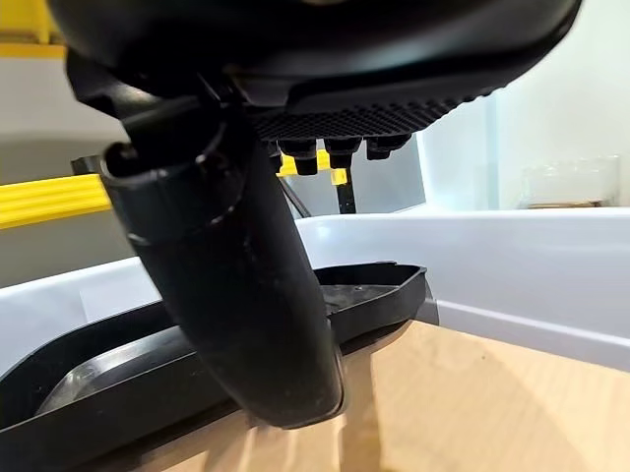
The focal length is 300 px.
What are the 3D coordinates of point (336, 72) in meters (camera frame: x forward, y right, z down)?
(0.048, 0.003, -0.028)

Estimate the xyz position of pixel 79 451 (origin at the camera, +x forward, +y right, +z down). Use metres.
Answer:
(0.132, -0.106, 0.092)

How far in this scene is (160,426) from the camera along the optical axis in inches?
5.92

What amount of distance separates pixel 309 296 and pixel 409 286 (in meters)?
0.156

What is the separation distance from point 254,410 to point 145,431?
0.356 ft

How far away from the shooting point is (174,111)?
4.6cm

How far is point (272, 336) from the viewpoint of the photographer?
0.062 m

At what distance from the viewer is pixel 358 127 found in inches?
2.66

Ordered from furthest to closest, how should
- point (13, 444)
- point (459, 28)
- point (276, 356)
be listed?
point (13, 444), point (276, 356), point (459, 28)

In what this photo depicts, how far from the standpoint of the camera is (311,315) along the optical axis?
0.220ft

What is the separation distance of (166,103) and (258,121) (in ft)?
0.054

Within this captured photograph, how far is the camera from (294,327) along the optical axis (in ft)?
0.210

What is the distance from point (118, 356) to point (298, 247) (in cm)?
23.7

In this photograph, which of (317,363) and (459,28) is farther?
(317,363)

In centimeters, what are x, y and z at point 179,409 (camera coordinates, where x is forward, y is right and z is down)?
(15.4, -7.0, 8.4)

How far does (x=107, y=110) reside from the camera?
47mm

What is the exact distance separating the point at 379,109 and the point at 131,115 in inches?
1.72

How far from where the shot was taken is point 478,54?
0.046m

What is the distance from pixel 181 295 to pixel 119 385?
0.124m

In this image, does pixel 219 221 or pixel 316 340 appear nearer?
pixel 219 221

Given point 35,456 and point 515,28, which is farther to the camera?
point 35,456

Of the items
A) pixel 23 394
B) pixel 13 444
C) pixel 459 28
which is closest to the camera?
pixel 459 28

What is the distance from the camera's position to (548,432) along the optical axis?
0.126 meters
